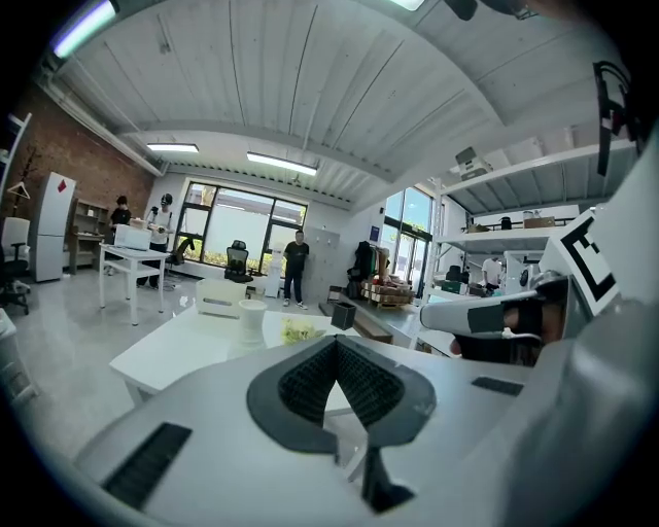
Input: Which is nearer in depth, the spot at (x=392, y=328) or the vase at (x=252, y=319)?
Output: vase at (x=252, y=319)
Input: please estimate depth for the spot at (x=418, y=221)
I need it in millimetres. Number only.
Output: 5410
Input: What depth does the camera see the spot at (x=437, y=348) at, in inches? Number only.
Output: 34.6
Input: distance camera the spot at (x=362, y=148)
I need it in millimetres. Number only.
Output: 2059
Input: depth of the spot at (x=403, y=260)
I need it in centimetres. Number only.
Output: 524.3
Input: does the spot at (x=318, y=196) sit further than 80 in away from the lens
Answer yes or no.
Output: Yes
